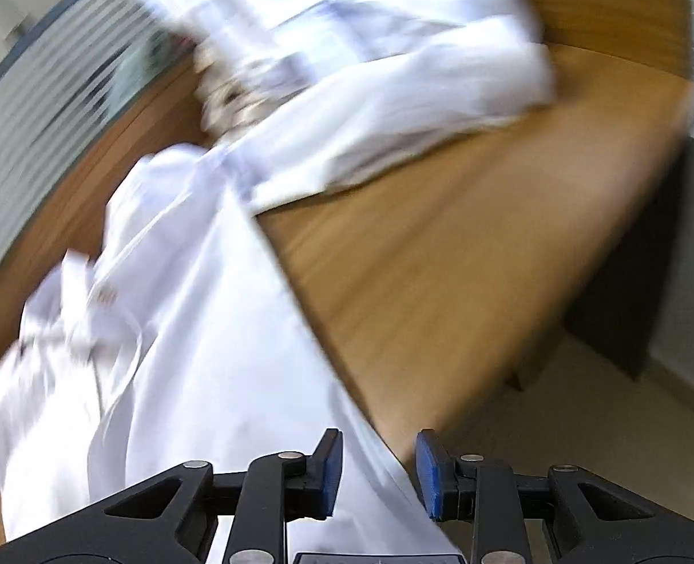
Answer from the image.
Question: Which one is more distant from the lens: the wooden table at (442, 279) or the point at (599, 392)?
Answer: the point at (599, 392)

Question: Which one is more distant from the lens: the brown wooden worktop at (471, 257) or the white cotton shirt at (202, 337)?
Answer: the white cotton shirt

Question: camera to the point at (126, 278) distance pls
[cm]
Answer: approximately 37.6 cm

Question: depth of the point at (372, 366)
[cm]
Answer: approximately 25.8 cm

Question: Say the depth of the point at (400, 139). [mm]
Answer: approximately 337 mm

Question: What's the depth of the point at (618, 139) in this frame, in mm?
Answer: approximately 260 mm

